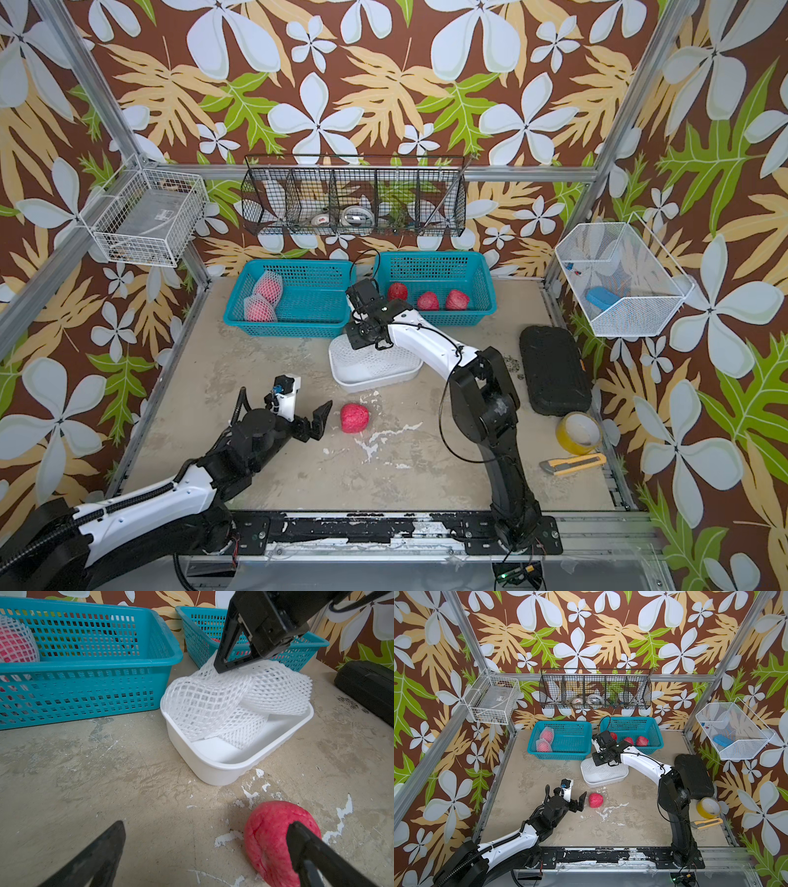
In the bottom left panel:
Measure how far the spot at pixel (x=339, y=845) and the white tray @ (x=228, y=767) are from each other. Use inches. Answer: Roughly 6.9 inches in a straight line.
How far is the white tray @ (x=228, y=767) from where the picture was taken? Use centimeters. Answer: It's roughly 17.8 centimeters from the lens.
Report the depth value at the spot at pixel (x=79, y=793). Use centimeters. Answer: Somewhere near 21.4 centimeters.
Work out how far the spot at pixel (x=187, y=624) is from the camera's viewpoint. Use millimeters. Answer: It's roughly 370 millimeters from the lens.
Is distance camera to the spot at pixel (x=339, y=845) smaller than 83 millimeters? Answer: no
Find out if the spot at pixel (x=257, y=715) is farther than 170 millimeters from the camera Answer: yes
